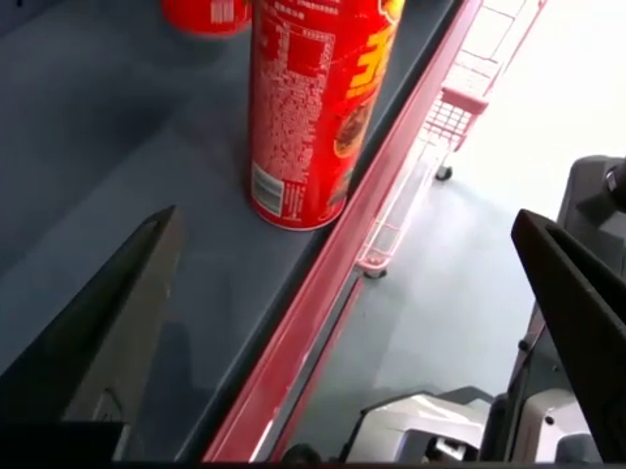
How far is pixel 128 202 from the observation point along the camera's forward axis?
266 mm

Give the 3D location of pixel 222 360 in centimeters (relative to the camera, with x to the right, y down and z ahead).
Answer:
(-4.7, 6.5, 22.1)

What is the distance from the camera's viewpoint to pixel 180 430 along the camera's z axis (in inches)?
7.90

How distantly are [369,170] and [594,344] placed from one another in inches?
8.93

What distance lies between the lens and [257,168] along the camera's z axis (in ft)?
0.81

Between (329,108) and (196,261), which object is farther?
(196,261)

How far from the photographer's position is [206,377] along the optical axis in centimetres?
21.5

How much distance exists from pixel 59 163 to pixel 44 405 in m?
0.25

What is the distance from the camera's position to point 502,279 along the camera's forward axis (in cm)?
138.0

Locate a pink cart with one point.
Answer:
(463, 90)

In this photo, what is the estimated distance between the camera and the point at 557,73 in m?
1.85

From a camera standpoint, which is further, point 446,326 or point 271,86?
point 446,326

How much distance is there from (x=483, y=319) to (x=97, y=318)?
1.36m

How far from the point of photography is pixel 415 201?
1.43 metres

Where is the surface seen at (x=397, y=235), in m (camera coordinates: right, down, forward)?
(0.257, 0.004, 1.304)

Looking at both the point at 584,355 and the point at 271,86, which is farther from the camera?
the point at 271,86

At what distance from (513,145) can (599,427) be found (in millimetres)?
1809

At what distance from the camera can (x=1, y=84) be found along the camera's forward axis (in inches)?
12.11
